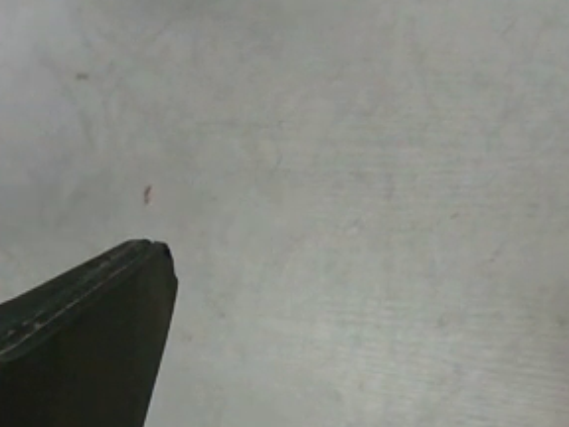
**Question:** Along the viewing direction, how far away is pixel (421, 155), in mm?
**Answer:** Roughly 389mm from the viewpoint.

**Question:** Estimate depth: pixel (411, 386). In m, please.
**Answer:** The depth is 0.349m.

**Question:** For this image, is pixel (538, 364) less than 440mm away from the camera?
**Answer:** Yes.

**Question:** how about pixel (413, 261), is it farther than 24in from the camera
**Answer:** No.

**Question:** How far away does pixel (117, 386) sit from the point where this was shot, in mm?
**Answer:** Looks like 133mm.

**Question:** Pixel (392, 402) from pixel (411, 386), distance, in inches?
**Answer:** Looks like 0.4in.

